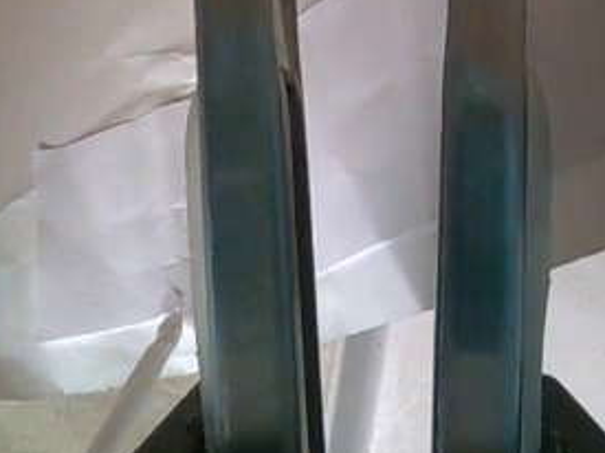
Measured from the camera, is pixel (298, 236) farther than pixel (361, 60)?
no
Estimate the distance from the camera to pixel (463, 16).
The camera is separated from pixel (463, 16) by 2.9 inches.
Measure how far pixel (564, 42) and pixel (298, 236) are from each other.
Straight-line distance, pixel (564, 42) to pixel (298, 236): 3.9 inches.
Could you estimate how far pixel (75, 58) is from the camera?
Pixel (75, 58) sits 8.7 inches from the camera.
the depth at pixel (236, 346)?
Along the camera's viewing axis, pixel (236, 346) is 3.0 inches out.
For this image, determine the depth of pixel (564, 42).
Looking through the camera, pixel (564, 42) is about 6.1 inches away.
